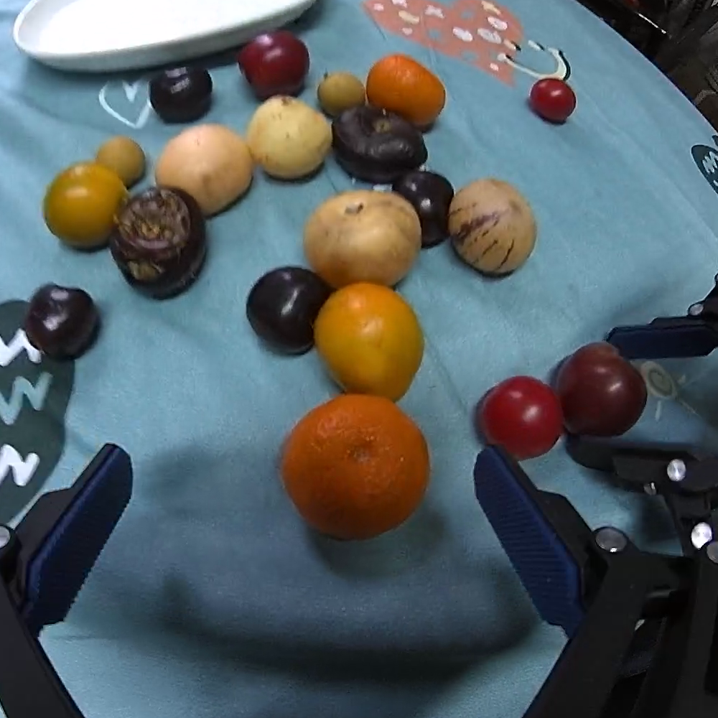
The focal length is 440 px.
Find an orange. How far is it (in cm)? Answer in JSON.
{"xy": [355, 462], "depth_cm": 11.8}
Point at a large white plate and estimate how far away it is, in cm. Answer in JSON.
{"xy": [167, 1], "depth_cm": 28.6}
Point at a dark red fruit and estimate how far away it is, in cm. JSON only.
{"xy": [551, 98], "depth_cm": 22.9}
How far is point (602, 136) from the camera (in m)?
0.24
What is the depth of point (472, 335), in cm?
17.4
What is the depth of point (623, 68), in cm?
28.7
